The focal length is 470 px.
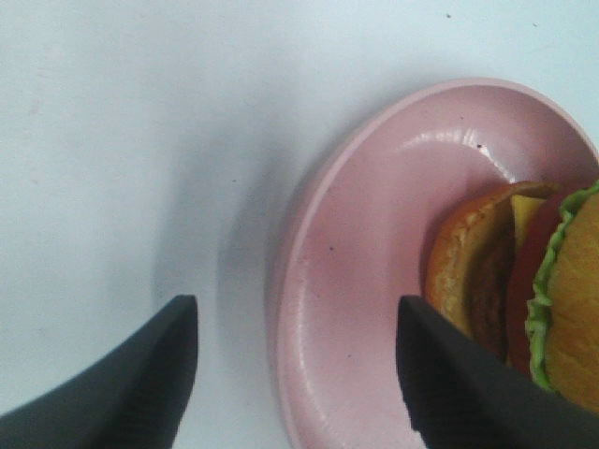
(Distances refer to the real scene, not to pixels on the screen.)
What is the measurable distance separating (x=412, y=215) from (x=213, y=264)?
0.094 metres

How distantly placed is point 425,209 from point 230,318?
0.102 metres

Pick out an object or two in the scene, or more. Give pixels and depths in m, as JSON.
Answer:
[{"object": "burger", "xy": [547, 282], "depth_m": 0.170}, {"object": "pink plate", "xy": [328, 282], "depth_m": 0.193}]

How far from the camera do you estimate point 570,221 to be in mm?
175

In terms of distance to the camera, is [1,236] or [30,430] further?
[1,236]

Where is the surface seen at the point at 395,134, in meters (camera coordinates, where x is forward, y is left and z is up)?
(0.210, -0.043, 0.033)

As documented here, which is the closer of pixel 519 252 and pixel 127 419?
pixel 127 419

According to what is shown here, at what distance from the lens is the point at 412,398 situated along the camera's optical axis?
109mm

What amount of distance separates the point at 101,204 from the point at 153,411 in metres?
0.093

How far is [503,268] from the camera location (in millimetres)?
192

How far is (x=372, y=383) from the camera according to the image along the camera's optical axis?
0.690 ft

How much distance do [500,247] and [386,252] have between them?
0.047 m

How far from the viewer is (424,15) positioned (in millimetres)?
218

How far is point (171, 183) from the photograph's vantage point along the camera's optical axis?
16.6 cm

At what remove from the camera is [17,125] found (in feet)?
0.469

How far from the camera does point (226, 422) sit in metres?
0.181

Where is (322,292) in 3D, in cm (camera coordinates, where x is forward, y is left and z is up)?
(19.2, -0.9, -3.5)

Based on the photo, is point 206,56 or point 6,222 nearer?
point 6,222
